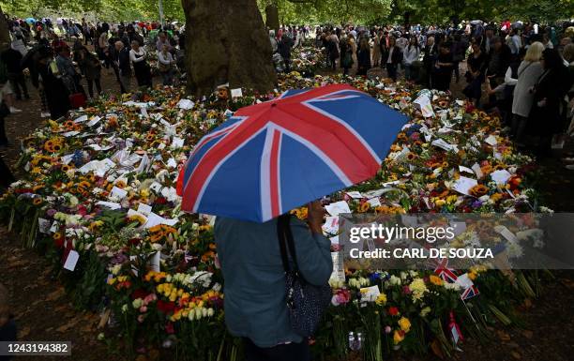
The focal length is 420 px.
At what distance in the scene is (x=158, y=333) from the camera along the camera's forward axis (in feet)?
11.3

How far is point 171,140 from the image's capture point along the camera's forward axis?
286 inches

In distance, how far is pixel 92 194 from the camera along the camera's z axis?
532cm

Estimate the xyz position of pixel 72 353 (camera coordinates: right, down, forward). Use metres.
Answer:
(-1.86, 1.50, 3.61)

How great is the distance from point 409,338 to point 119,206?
3.59m

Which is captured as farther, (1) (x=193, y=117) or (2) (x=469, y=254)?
(1) (x=193, y=117)

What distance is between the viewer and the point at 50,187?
18.0ft

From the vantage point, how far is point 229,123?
2.22 meters

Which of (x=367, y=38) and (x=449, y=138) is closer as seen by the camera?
(x=449, y=138)

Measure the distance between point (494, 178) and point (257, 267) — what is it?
4114 millimetres

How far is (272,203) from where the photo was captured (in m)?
1.62

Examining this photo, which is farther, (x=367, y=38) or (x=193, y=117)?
(x=367, y=38)

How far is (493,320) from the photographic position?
352cm

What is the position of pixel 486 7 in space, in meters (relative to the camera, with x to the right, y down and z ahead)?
(13.34, -11.61, 27.84)

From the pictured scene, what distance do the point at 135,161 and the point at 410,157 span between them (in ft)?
13.4

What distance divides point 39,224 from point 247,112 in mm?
3665

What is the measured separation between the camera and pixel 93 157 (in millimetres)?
6586

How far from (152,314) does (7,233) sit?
3203 millimetres

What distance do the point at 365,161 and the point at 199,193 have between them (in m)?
0.77

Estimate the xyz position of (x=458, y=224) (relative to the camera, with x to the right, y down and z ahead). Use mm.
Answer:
(1697, 437, 4125)

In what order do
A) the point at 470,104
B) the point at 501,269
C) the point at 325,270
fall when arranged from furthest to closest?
the point at 470,104 → the point at 501,269 → the point at 325,270

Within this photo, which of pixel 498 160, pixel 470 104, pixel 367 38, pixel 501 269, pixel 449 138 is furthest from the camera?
pixel 367 38

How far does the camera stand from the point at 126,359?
3.47 m
